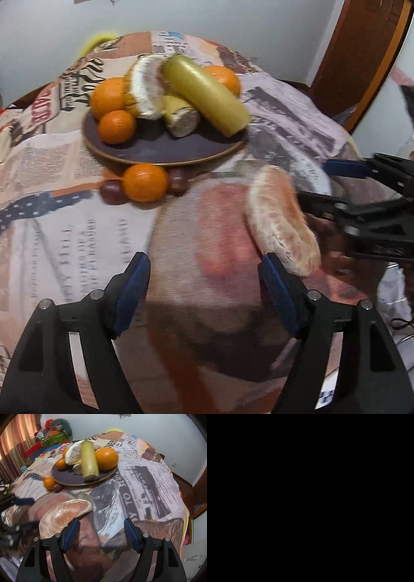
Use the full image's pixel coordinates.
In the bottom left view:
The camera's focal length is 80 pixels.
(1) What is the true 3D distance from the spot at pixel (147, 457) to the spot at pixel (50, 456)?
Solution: 17.8 inches
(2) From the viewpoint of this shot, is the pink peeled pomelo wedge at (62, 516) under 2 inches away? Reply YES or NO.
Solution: NO
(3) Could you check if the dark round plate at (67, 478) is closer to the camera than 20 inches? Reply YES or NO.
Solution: YES
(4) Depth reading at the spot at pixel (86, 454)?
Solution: 6.0 inches
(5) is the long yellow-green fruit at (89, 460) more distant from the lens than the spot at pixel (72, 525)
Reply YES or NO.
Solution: YES
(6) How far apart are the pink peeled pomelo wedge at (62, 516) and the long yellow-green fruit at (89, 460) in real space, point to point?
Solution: 4.6 inches
